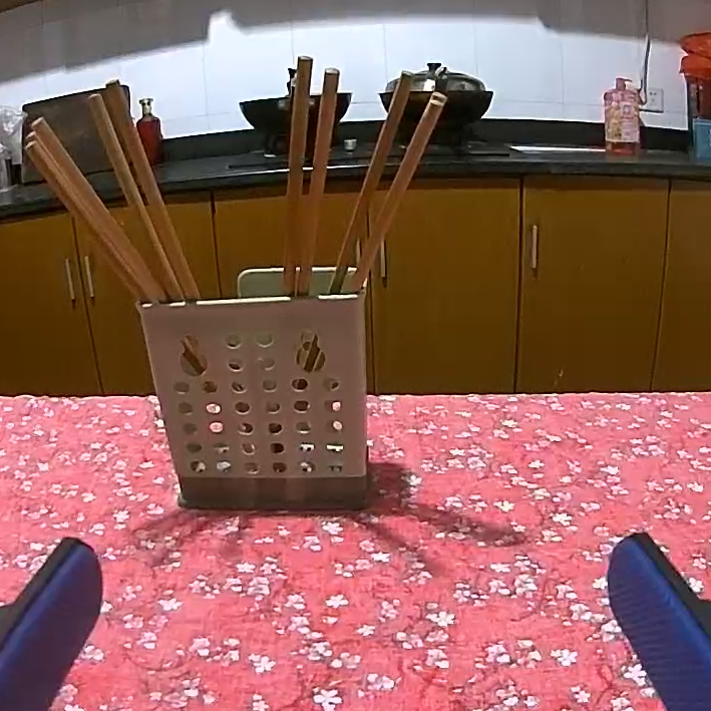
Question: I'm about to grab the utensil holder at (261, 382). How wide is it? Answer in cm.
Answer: 12.6cm

